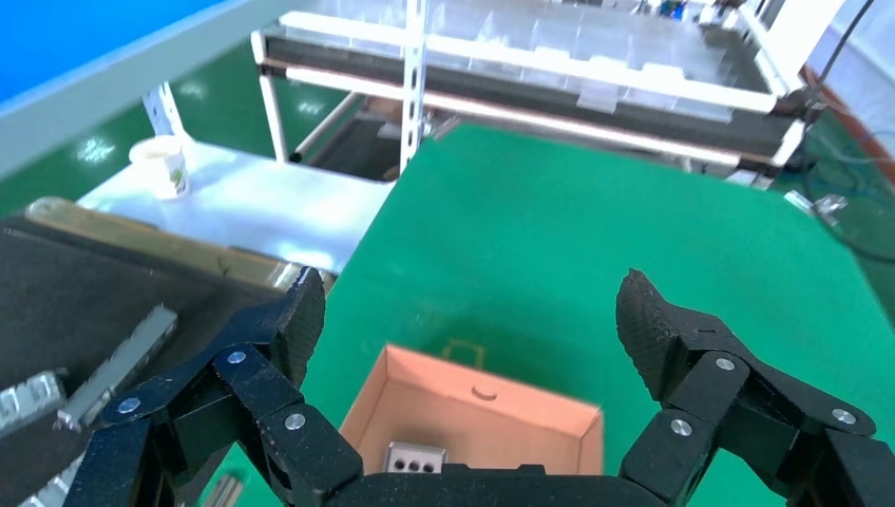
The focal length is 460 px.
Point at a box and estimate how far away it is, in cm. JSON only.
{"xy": [505, 425], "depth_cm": 38.6}
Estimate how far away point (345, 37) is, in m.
0.986
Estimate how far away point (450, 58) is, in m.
0.956
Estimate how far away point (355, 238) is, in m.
0.704
